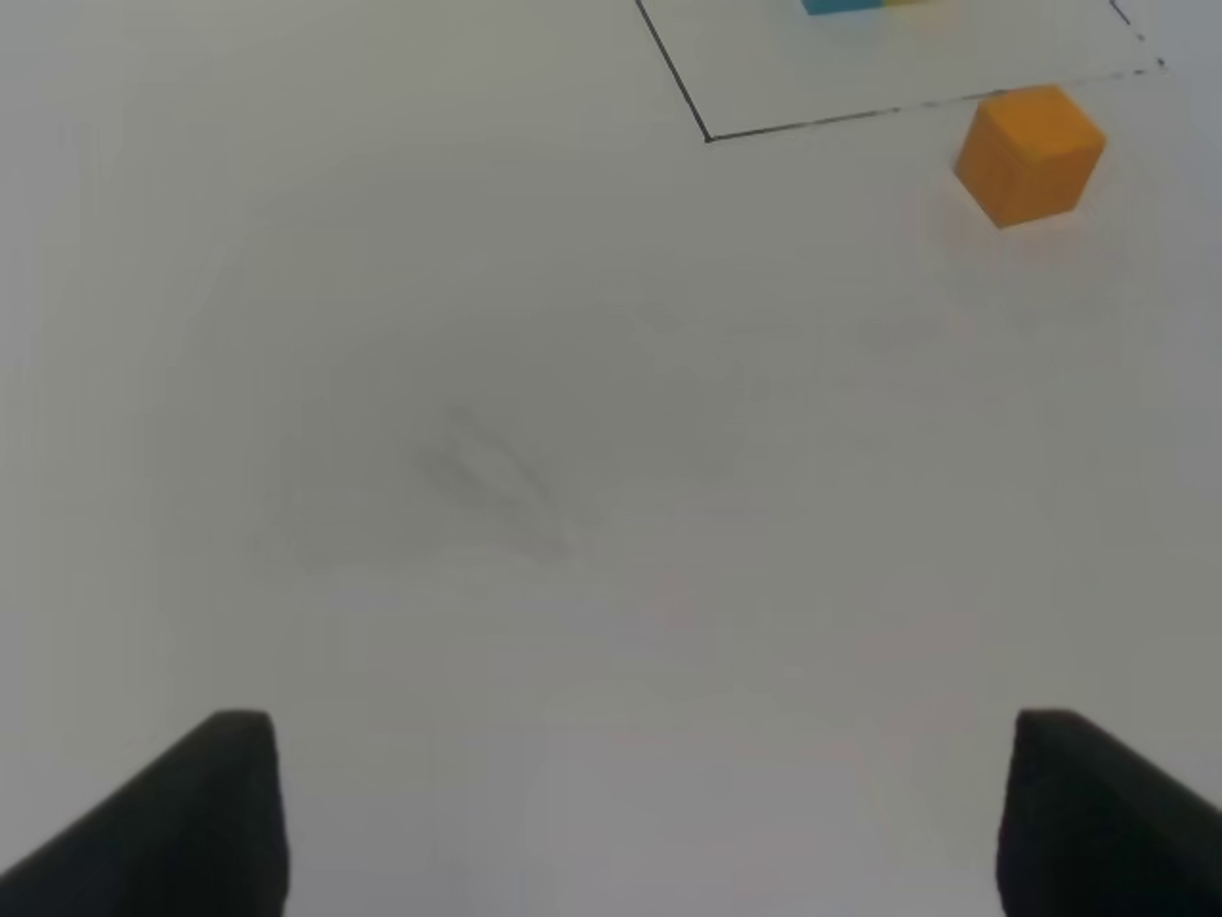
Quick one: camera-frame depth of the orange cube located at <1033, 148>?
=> The distance between the lens and the orange cube located at <1033, 148> is 0.472 metres.
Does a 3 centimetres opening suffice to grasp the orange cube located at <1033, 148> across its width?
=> No.
